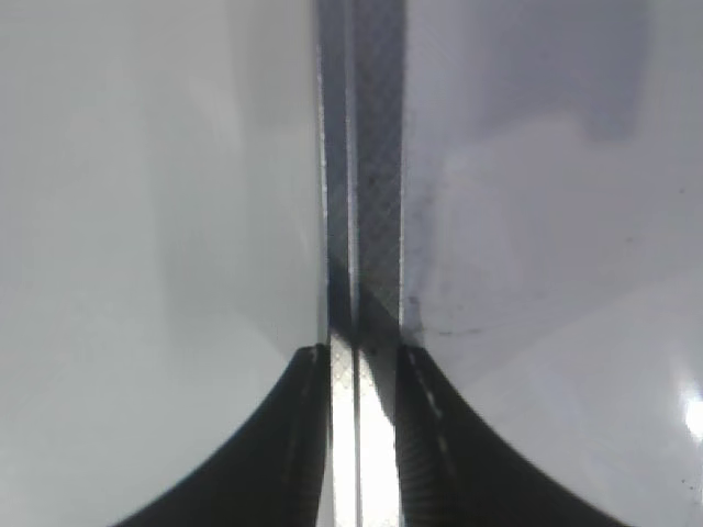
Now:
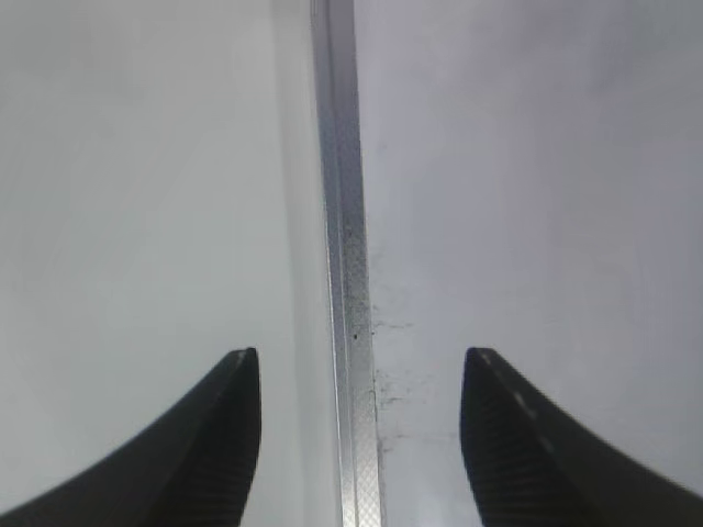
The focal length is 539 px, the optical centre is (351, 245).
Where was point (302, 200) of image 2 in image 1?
[264, 65]
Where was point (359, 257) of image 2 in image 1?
[385, 193]
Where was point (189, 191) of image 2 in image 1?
[2, 35]
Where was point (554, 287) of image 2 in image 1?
out of view
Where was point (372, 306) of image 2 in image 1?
[406, 288]
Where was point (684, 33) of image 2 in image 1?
out of view
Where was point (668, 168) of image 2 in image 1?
out of view
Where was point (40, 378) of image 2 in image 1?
out of view
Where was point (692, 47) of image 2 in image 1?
out of view
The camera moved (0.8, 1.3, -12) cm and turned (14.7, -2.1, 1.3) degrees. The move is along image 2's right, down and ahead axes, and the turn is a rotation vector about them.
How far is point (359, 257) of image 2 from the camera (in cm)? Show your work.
Match in image 1: (385, 193)
Lens distortion: small
Corrected for the turn = (385, 193) rotated by (-14.7, 2.1, -1.3) degrees = (406, 331)
Shift in y = 331 - 257 = 74 px
Pixels from centre = 331 - 245 = 86 px
Depth = (focal length * move down - pixels from centre * move ahead) / shift = (539 * 1.3 - 86 * (-12)) / 74 = (700.7 - (-1032)) / 74 = 1732.7 / 74 = 23.4 cm
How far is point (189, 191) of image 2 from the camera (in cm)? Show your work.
Match in image 1: (2, 35)
Lens distortion: small
Corrected for the turn = (2, 35) rotated by (-14.7, 2.1, -1.3) degrees = (46, 192)
Shift in x = 46 - 189 = -143 px
Pixels from centre = 46 - 351 = -305 px
Depth = (focal length * move right - pixels from centre * move ahead) / shift = (539 * 0.8 - (-305) * (-12)) / (-143) = (431.2 - 3660) / (-143) = -3228.8 / (-143) = 22.6 cm
